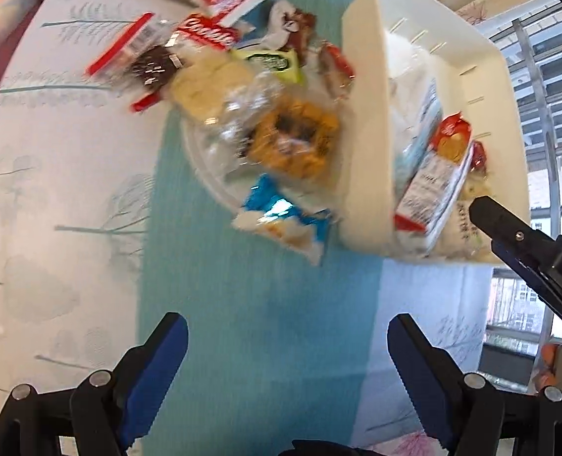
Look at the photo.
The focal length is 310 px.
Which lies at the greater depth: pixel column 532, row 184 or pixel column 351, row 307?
pixel column 532, row 184

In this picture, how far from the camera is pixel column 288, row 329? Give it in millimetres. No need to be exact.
275mm

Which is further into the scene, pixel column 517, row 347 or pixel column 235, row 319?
pixel column 517, row 347

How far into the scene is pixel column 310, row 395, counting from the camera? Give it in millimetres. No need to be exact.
279mm

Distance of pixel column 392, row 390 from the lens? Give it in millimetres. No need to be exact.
312mm

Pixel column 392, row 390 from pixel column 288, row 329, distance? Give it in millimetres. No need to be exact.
166mm

